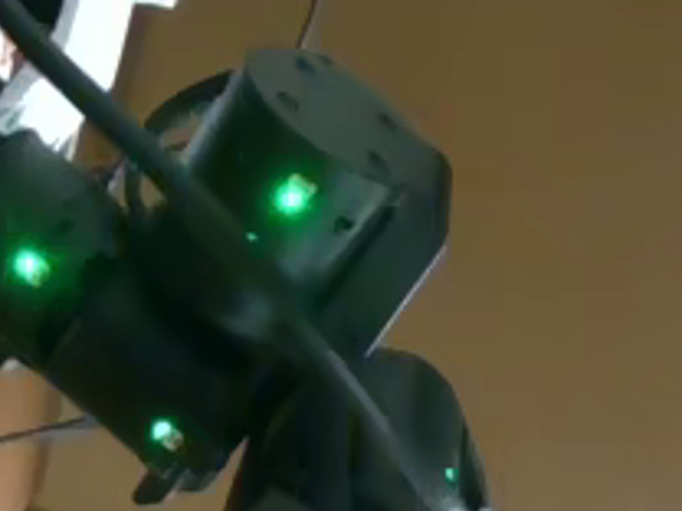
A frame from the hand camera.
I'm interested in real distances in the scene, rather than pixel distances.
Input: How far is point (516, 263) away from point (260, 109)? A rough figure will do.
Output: 0.69 meters
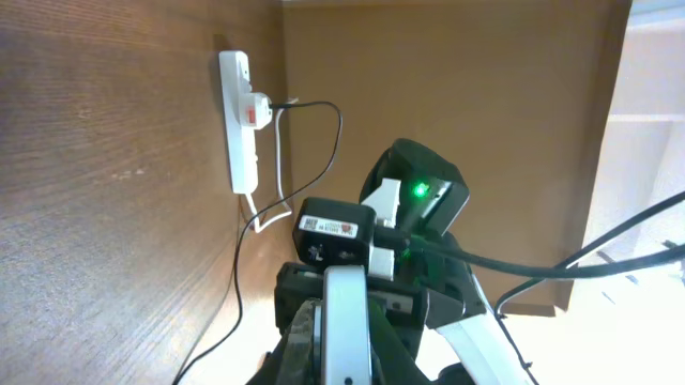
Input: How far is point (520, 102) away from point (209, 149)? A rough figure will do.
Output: 0.74 meters
